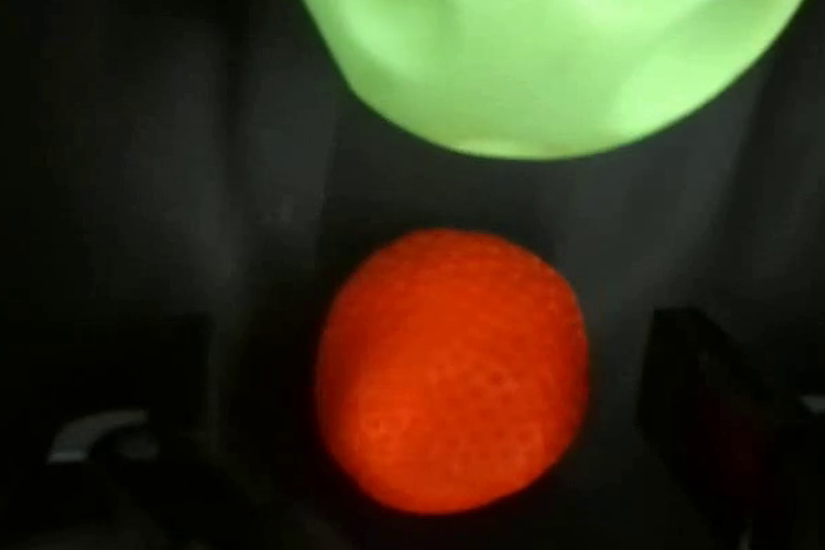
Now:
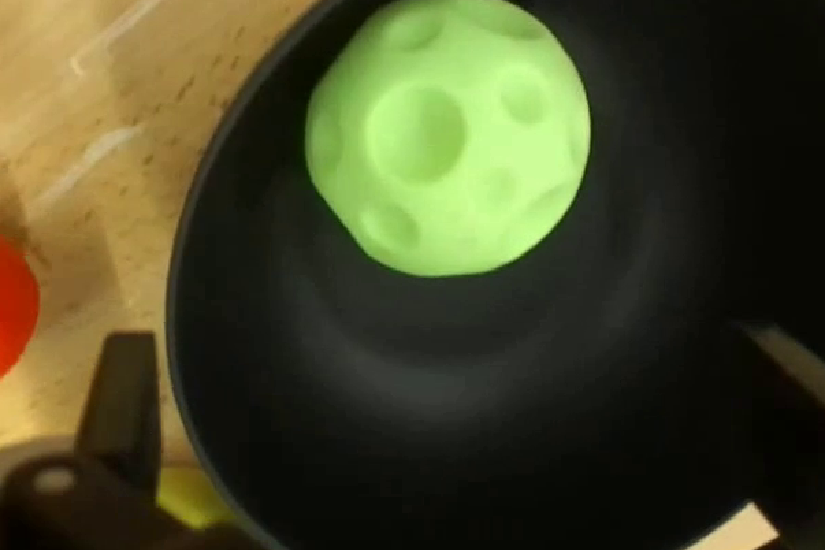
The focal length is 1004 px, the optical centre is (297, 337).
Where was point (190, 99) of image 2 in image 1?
out of view
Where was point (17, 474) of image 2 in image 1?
on the gripper
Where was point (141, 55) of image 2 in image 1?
out of view
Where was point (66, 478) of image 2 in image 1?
on the gripper
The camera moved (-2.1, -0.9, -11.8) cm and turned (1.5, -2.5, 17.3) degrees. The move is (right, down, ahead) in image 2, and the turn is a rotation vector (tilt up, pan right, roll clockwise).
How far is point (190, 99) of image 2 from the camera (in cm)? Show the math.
Same point in image 1: out of view, so can't triangulate
Depth ~ 25.7 cm
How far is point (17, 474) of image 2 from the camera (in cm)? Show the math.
Same point in image 1: it moves with the camera, so can't triangulate
Depth ~ 11.1 cm
